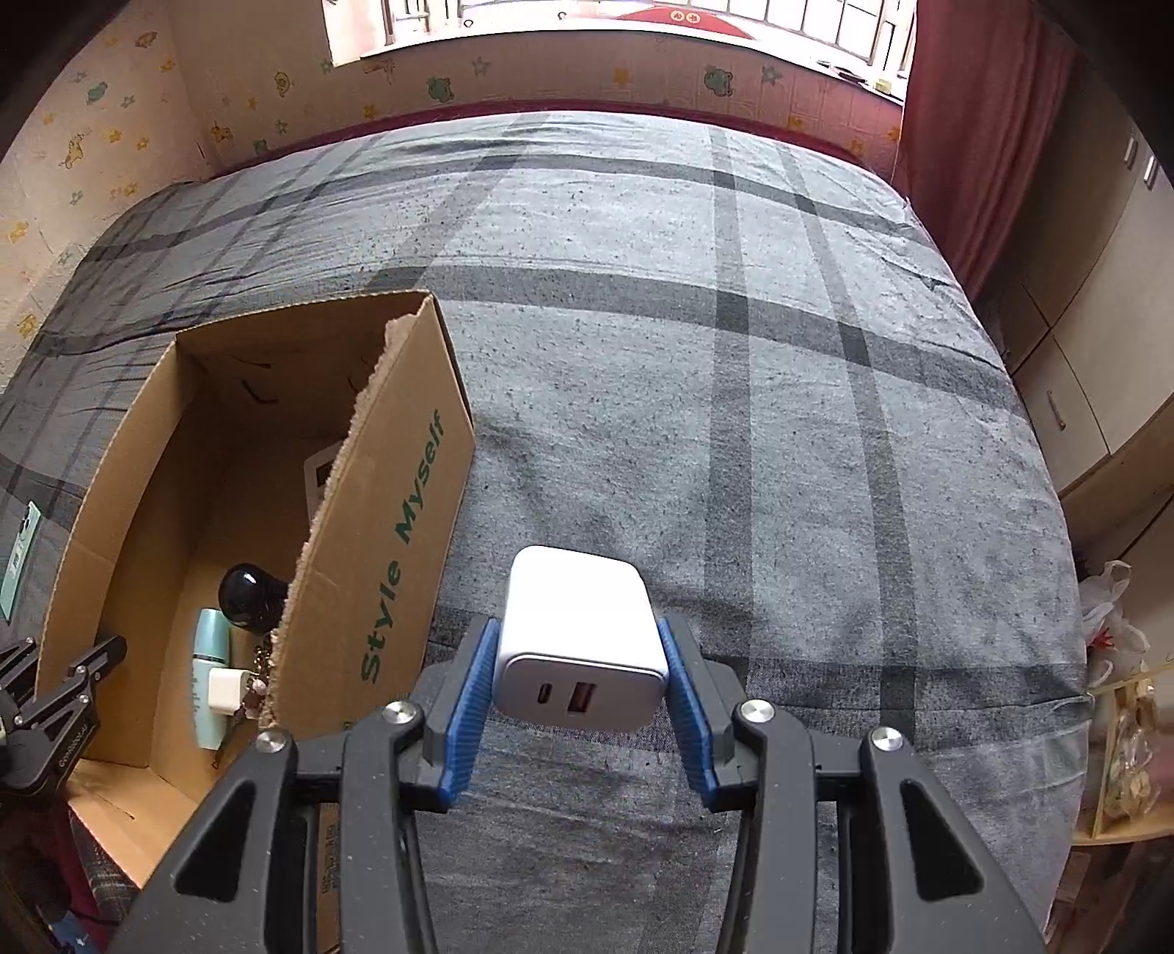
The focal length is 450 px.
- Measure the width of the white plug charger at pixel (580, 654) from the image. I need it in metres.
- 0.040 m
